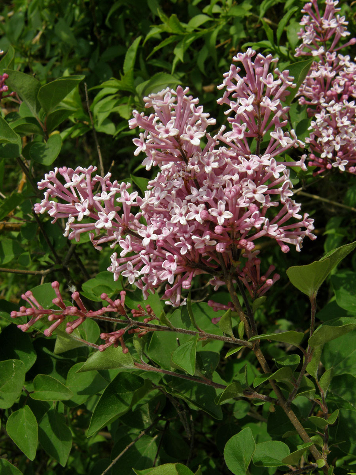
Prompt: how far between the thin stem @ column 177, row 330 and the green leaf @ column 114, row 401
[A] 2.6cm [B] 1.6cm [C] 1.0cm [D] 4.2cm
Response: D

Prompt: Given the surface at column 169, row 223 and the surface at column 61, row 88, return the one closer to the camera.
[A] the surface at column 61, row 88 [B] the surface at column 169, row 223
Response: B

Prompt: What's the distance from my viewpoint to the surface at column 169, row 250?
[A] 11.9cm [B] 23.5cm [C] 46.4cm
Response: B

Prompt: Is the surface at column 0, row 307 or the green leaf @ column 114, row 401 the nearer one?
[A] the surface at column 0, row 307 [B] the green leaf @ column 114, row 401
Response: B

Prompt: Straight-line distance, the surface at column 169, row 223 to the surface at column 61, row 88?
[A] 5.0cm [B] 10.4cm [C] 3.5cm [D] 7.2cm
Response: B

